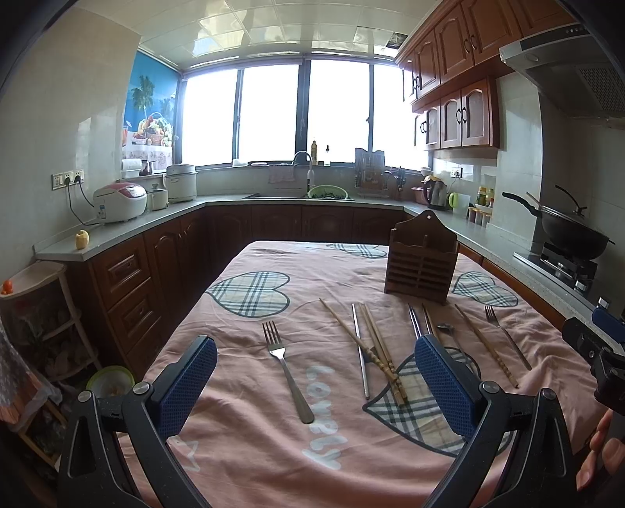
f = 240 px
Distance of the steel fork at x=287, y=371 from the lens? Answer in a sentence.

The steel fork at x=287, y=371 lies at roughly 0.25 metres from the camera.

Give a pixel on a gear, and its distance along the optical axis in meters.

I'd need a view that shows the gear, and this one doesn't.

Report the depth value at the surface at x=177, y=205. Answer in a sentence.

In camera coordinates, the surface at x=177, y=205 has a depth of 1.54 metres.

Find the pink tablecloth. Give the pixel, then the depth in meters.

x=250, y=442, 0.16 metres

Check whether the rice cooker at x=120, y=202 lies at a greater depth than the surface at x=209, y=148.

no

